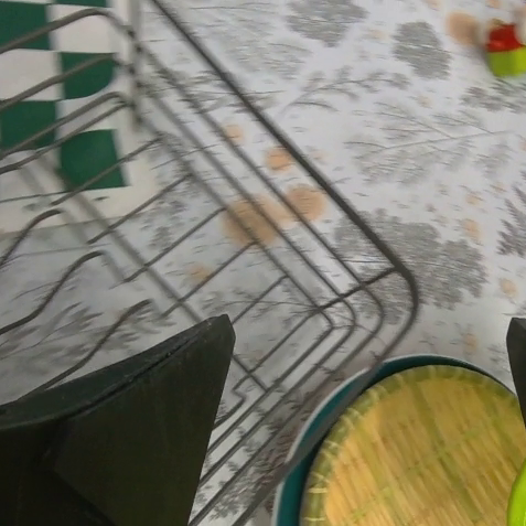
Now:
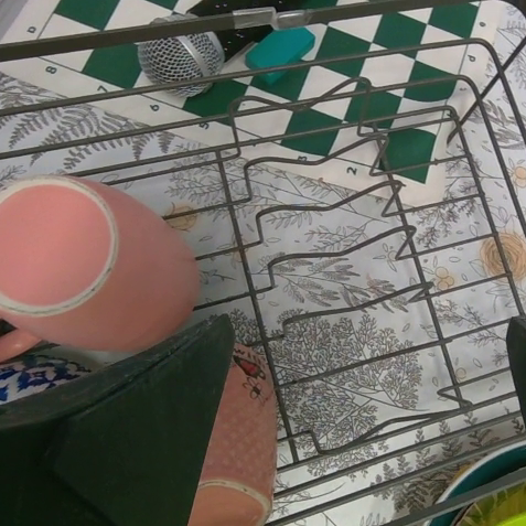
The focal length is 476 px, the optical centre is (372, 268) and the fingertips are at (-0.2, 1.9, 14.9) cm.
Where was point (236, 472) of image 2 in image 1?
out of view
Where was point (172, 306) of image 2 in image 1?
out of view
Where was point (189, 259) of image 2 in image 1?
out of view
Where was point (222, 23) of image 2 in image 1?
out of view
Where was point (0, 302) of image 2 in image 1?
out of view
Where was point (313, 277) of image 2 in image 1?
[47, 341]
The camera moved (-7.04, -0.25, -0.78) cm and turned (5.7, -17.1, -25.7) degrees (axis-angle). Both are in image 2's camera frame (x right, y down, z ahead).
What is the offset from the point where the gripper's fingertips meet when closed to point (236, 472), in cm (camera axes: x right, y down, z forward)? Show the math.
Same point in image 1: out of view, so can't triangulate
Depth ≈ 19.4 cm
Right of the camera = (x − centre x) × depth ÷ focal length = (236 − 372) × 19.4 ÷ 476 = -5.5 cm
Down from the camera = (y − centre y) × depth ÷ focal length = (472 − 268) × 19.4 ÷ 476 = 8.3 cm
From the fingertips = (right, down, depth) − fingertips = (-5.5, 8.3, 19.4) − (-0.2, 1.9, 14.9) = (-5.3, 6.4, 4.5) cm
Would the fingertips close on that exact spot? no
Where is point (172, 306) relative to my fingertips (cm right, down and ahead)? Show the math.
Same point in image 1: out of view, so can't triangulate
Depth ≈ 24.6 cm
Right of the camera = (x − centre x) × depth ÷ focal length = (172 − 372) × 24.6 ÷ 476 = -10.3 cm
Down from the camera = (y − centre y) × depth ÷ focal length = (306 − 268) × 24.6 ÷ 476 = 2.0 cm
From the fingertips = (right, down, depth) − fingertips = (-10.3, 2.0, 24.6) − (-0.2, 1.9, 14.9) = (-10.1, 0.1, 9.7) cm
Would the fingertips close on that exact spot? no
